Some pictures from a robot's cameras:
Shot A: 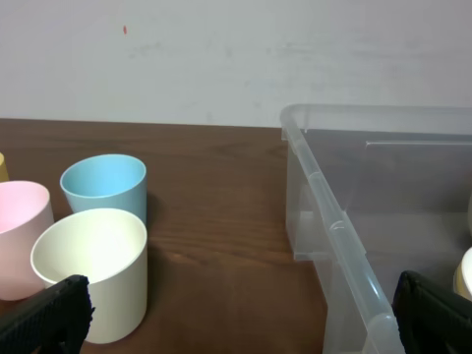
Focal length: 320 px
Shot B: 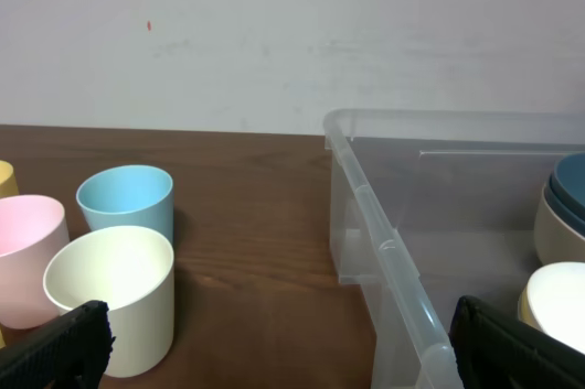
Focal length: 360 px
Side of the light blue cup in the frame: left.
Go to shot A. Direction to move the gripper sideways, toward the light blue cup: left.
